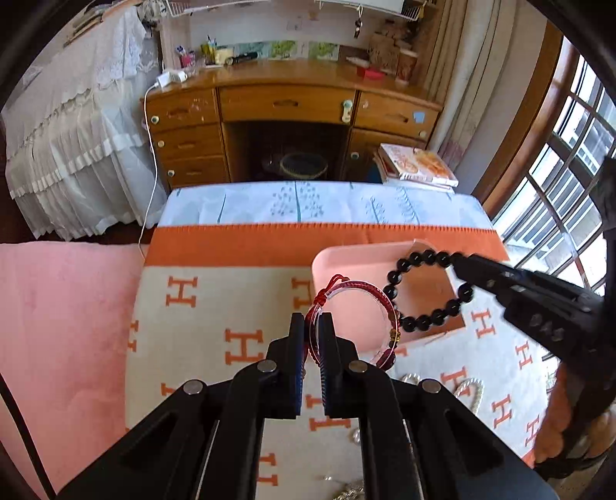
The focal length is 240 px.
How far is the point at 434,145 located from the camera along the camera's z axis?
79.5cm

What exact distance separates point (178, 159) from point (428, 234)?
1.022 m

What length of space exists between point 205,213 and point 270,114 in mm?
599

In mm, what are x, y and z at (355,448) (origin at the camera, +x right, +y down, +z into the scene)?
(54, 209, 199)

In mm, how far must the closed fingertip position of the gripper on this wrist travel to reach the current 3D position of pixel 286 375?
54

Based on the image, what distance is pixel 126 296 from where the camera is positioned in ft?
1.321

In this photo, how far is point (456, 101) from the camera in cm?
60.5

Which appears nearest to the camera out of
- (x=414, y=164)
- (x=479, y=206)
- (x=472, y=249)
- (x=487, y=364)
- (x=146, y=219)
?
(x=487, y=364)

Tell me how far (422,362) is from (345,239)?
20.6 cm

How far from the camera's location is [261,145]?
3.776ft

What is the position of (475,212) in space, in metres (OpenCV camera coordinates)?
(0.371, -0.106, 0.416)

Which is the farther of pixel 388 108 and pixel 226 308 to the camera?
pixel 388 108

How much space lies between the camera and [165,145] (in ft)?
2.638

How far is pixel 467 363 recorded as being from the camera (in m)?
0.252

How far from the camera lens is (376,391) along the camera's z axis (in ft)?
0.211

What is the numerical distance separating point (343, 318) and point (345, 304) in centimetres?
1.9

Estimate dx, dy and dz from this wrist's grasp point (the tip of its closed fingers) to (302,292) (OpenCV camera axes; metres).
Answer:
(-0.005, 0.005, 0.169)

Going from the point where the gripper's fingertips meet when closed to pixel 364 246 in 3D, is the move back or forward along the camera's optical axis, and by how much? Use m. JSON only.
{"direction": "forward", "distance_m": 0.155}

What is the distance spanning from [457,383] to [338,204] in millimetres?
334

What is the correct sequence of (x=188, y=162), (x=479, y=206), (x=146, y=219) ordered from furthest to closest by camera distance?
(x=146, y=219)
(x=188, y=162)
(x=479, y=206)

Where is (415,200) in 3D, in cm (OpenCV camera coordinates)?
(21.2, -11.6, 41.4)

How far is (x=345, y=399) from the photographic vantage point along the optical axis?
0.221 ft

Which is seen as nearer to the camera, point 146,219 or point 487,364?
point 487,364

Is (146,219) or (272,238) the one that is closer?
(272,238)

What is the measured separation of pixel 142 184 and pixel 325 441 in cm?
117.8

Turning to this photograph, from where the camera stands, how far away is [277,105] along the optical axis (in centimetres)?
71.5

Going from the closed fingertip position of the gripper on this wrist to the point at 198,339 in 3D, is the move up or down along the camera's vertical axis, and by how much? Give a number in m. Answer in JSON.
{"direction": "down", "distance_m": 0.061}
